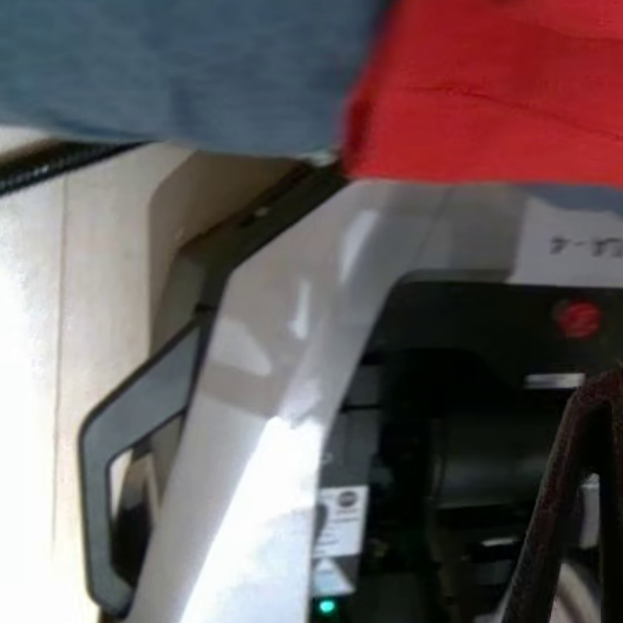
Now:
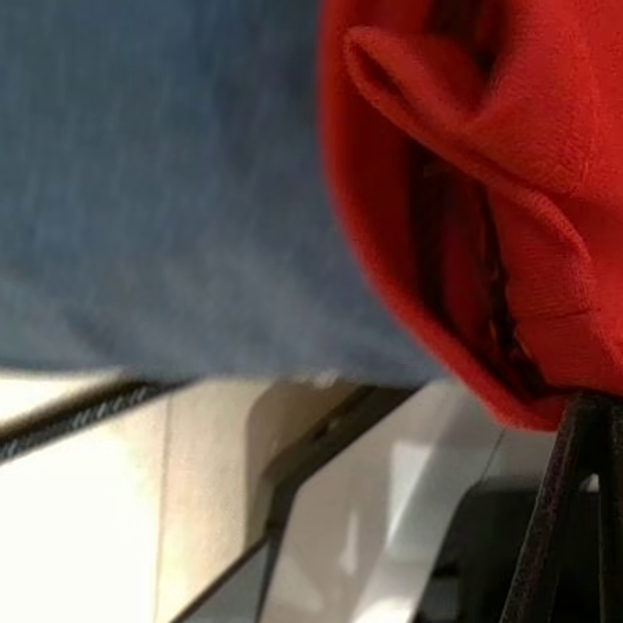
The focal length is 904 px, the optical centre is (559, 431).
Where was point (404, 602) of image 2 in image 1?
[333, 389]
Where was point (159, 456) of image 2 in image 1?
[58, 237]
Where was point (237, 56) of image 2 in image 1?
out of view
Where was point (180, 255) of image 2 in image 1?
[297, 42]
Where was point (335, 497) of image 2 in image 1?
[268, 283]
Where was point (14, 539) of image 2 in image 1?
out of view
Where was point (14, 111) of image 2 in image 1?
out of view
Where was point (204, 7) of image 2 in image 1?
out of view
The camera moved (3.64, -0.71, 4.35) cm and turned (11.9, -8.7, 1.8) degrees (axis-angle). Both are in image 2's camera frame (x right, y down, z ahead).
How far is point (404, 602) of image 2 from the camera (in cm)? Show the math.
Match in image 1: (333, 389)
Lens distortion: small
Corrected for the turn = (333, 389) rotated by (-11.9, 8.7, -1.8) degrees = (475, 582)
Parallax in x = 475 - 404 = 71 px
Pixels from centre = 475 - 559 = -84 px
Depth = (focal length * move right - pixels from centre * move ahead) / parallax = (904 * 3.64 - (-84) * 4.35) / 71 = (3290.56 - (-365.4)) / 71 = 3655.96 / 71 = 51.5 cm
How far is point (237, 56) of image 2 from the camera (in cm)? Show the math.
Match in image 1: out of view, so can't triangulate
Depth by eye ~ 12.0 cm
